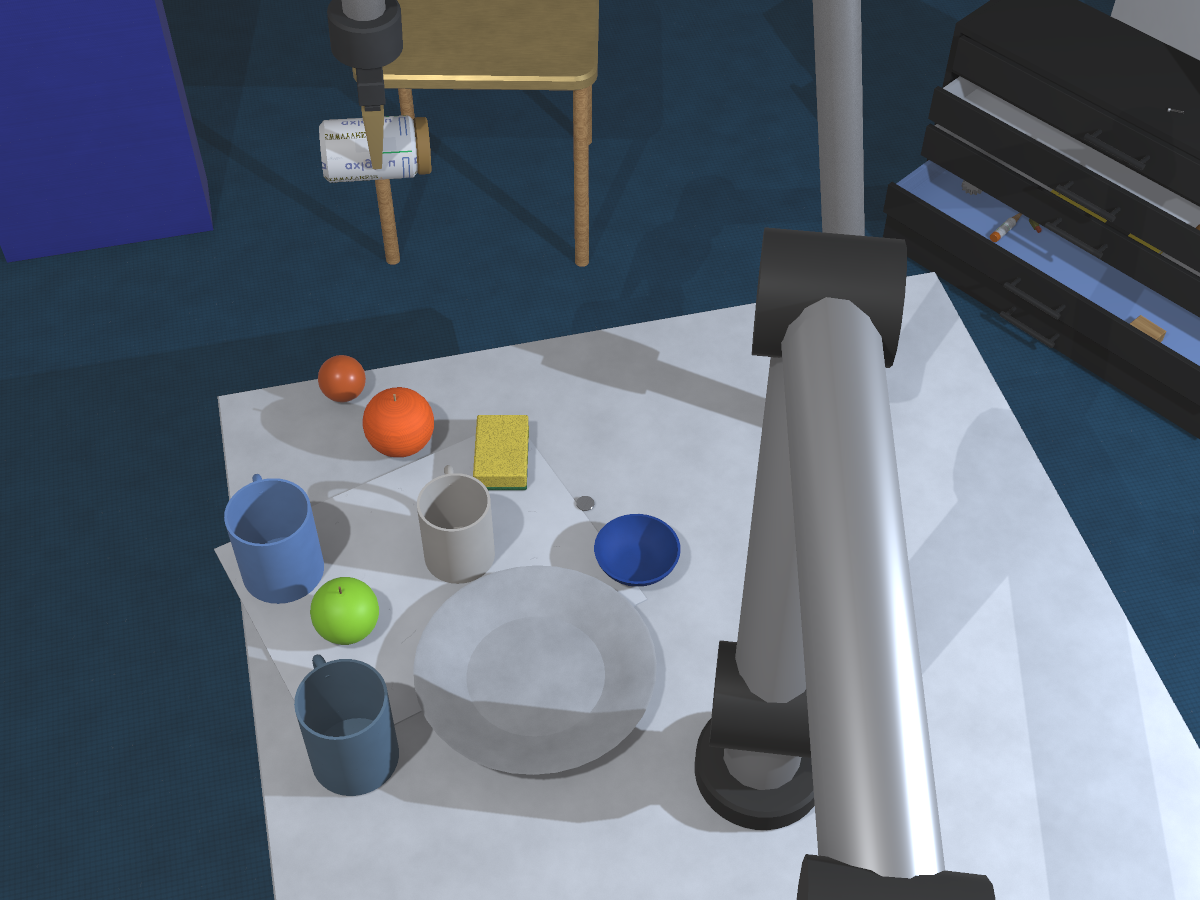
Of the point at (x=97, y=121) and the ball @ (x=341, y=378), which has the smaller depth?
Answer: The ball @ (x=341, y=378).
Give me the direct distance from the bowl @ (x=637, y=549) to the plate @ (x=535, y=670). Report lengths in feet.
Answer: 0.6 feet.
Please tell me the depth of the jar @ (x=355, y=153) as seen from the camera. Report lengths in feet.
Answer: 5.4 feet.
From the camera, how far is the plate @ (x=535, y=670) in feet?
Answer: 5.2 feet.
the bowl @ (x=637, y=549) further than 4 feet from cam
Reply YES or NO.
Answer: YES.
